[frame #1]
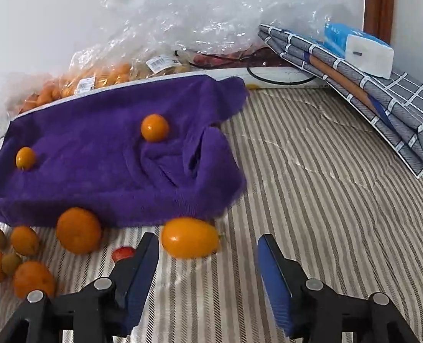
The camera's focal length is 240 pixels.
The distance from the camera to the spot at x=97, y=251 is eighteen centimetres.
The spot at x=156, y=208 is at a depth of eighteen centimetres.
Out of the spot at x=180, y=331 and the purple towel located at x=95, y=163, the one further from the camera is the purple towel located at x=95, y=163.
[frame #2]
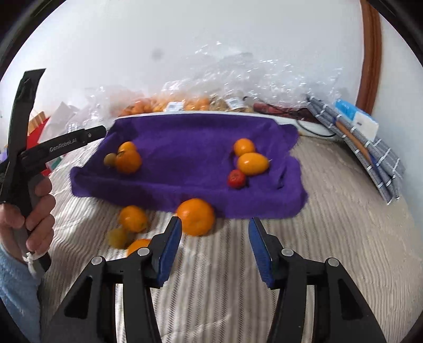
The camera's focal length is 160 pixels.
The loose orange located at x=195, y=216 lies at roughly sixteen centimetres from the camera.
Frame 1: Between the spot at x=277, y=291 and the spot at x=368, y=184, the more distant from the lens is the spot at x=368, y=184.
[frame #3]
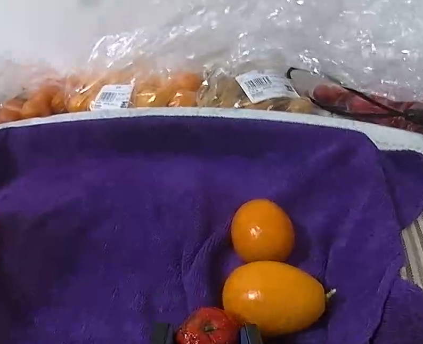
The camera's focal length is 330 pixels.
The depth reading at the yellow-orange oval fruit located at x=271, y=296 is twelve centimetres.
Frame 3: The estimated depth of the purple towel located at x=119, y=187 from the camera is twenty-three centimetres.
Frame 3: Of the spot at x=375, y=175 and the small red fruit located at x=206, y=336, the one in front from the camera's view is the small red fruit located at x=206, y=336.
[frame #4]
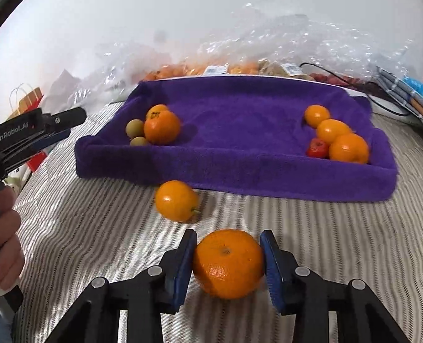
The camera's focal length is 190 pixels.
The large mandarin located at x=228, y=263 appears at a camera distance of nine centimetres.
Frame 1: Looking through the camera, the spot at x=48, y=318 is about five centimetres away.
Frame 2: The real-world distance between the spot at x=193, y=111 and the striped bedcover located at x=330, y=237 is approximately thirty-five centimetres.
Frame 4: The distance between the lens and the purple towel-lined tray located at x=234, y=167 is fifteen centimetres.
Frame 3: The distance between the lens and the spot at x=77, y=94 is thirty-seven centimetres.
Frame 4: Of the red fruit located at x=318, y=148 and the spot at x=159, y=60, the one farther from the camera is the spot at x=159, y=60.
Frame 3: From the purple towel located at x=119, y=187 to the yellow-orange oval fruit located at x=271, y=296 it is fifteen centimetres.
